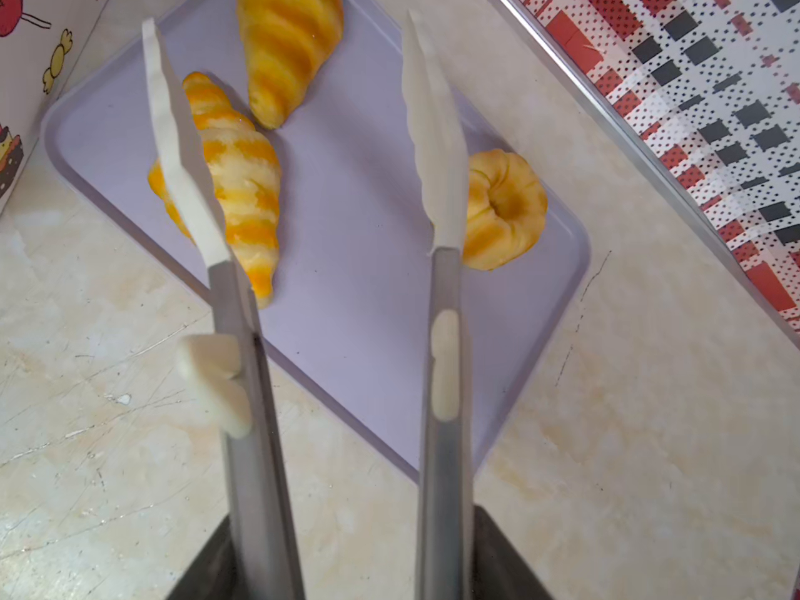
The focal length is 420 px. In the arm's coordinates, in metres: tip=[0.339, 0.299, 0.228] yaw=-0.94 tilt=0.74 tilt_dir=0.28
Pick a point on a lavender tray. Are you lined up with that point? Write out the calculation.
Lavender tray: pixel (344, 319)
Where the gripper would land if lowered vertically: (260, 451)
Error right in the picture ≈ 0.057 m
Error up in the picture ≈ 0.090 m
Picture right, in the arm's axes = (cos(yaw), sin(yaw)) = (cos(-0.94), sin(-0.94)) = (0.590, -0.808)
Picture up, in the arm's axes = (-sin(yaw), cos(yaw)) = (0.808, 0.590)
Move = error right * picture right + error up * picture up = 0.057 * (0.590, -0.808) + 0.090 * (0.808, 0.590) = (0.106, 0.007) m
Goal = tip + move = (0.339, 0.299) + (0.106, 0.007) = (0.445, 0.306) m
Length of the move = sqrt(0.106^2 + 0.007^2) = 0.106 m
Lined up (within 0.02 m)? 0.106 >= 0.02, so no
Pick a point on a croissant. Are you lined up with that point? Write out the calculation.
Croissant: pixel (290, 1)
Where the gripper would land if lowered vertically: (260, 451)
Error right in the picture ≈ -0.002 m
Error up in the picture ≈ 0.289 m
Picture right, in the arm's axes = (cos(yaw), sin(yaw)) = (cos(-0.94), sin(-0.94)) = (0.590, -0.808)
Picture up, in the arm's axes = (-sin(yaw), cos(yaw)) = (0.808, 0.590)
Move = error right * picture right + error up * picture up = -0.002 * (0.590, -0.808) + 0.289 * (0.808, 0.590) = (0.232, 0.172) m
Goal = tip + move = (0.339, 0.299) + (0.232, 0.172) = (0.571, 0.471) m
Length of the move = sqrt(0.232^2 + 0.172^2) = 0.289 m
Lined up (within 0.02 m)? 0.289 >= 0.02, so no
